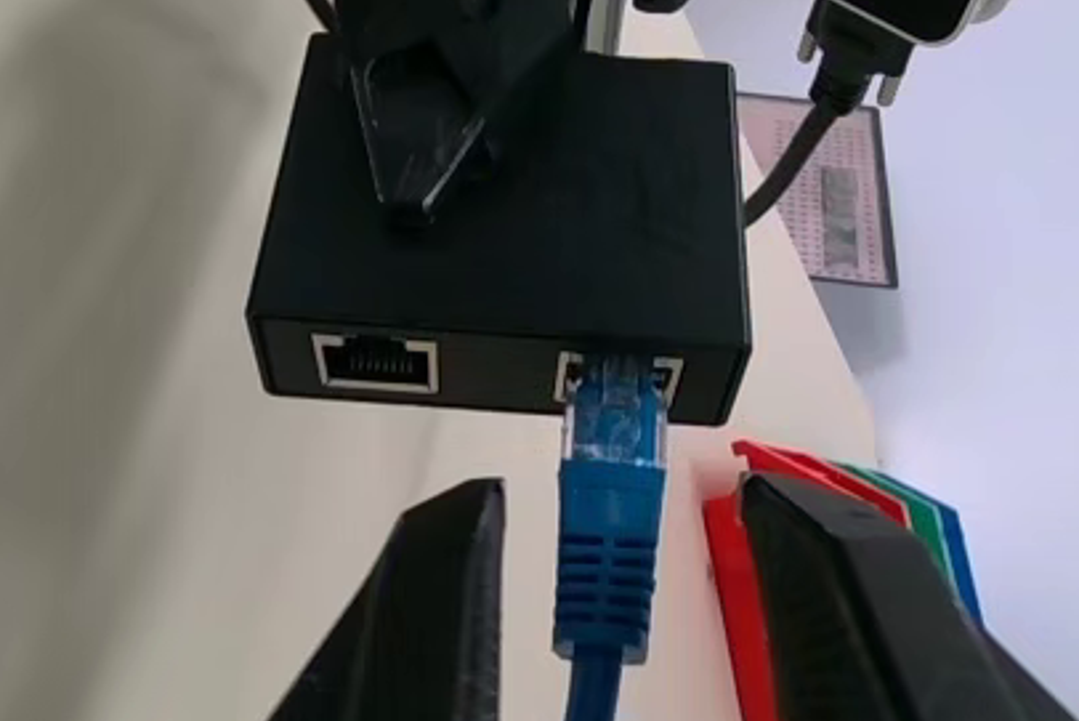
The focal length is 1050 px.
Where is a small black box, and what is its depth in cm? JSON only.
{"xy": [601, 243], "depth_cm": 11.7}
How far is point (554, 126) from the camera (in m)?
0.123
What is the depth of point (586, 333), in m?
0.112
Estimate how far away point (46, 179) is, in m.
0.219
